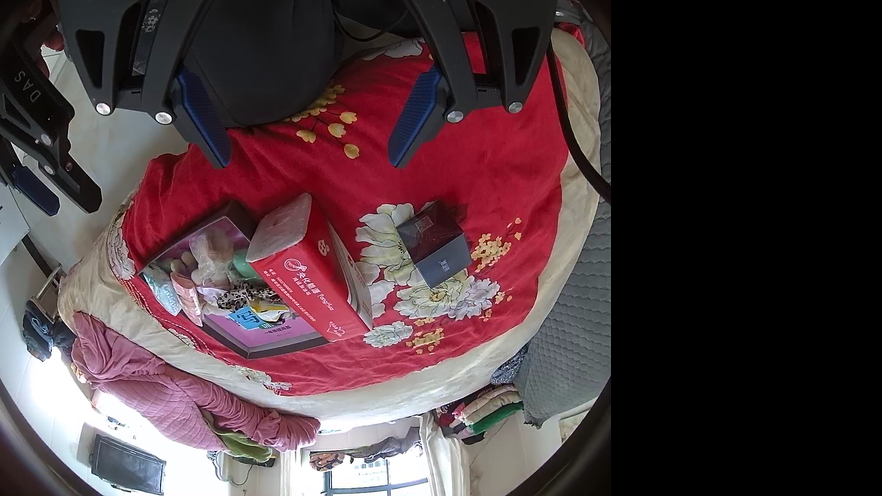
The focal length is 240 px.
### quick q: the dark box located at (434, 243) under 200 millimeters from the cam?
No.

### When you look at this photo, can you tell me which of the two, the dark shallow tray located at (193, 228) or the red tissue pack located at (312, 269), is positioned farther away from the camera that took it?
The dark shallow tray.

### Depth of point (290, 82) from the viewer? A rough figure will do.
193 millimeters.

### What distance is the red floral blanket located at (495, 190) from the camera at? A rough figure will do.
251 millimeters.

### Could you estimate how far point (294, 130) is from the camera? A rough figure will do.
234 millimeters.

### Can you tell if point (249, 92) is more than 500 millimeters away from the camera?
No.

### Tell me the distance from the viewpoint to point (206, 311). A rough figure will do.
318 millimeters.

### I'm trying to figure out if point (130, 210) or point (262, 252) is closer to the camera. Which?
Point (262, 252).

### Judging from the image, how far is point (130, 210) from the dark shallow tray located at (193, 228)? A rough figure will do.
177 millimeters.

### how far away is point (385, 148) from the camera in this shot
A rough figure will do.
235 millimeters.

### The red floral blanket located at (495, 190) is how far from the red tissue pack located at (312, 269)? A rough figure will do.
281 millimeters.

